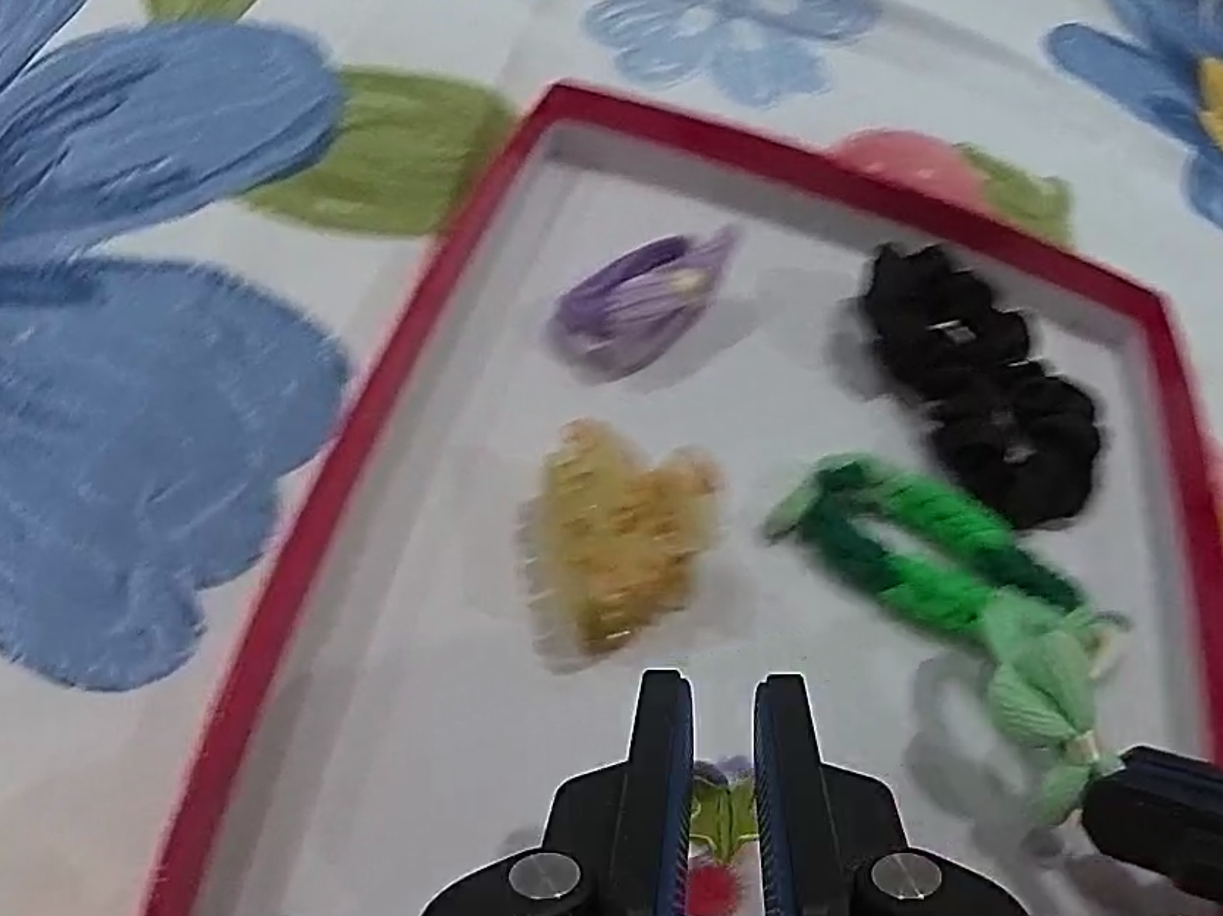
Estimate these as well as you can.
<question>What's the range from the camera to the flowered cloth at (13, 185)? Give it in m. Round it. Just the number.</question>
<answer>0.17</answer>
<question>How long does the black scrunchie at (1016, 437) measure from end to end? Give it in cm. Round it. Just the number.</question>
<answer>9</answer>
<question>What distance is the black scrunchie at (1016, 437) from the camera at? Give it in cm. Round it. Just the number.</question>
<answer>24</answer>
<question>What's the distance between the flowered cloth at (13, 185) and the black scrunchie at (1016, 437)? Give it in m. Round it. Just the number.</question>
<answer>0.28</answer>
